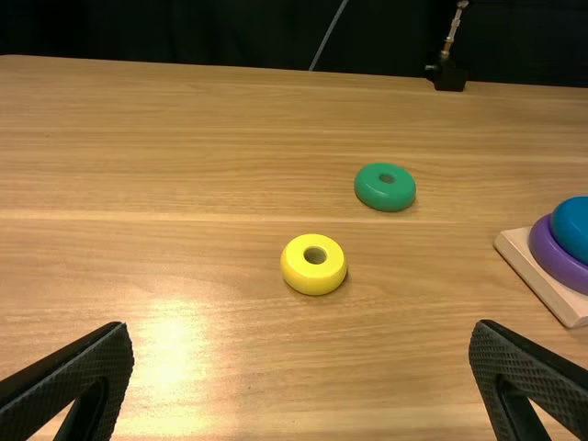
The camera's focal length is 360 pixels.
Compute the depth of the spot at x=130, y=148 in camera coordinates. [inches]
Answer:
Around 14.8 in.
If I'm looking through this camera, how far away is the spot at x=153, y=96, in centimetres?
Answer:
Maybe 47.1 cm.
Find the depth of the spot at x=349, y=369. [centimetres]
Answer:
21.8 cm.
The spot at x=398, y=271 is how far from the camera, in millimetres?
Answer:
I'd estimate 279 mm.
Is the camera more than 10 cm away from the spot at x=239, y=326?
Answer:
Yes.
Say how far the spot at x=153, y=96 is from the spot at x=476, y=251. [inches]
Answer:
About 16.7 in, straight-line.
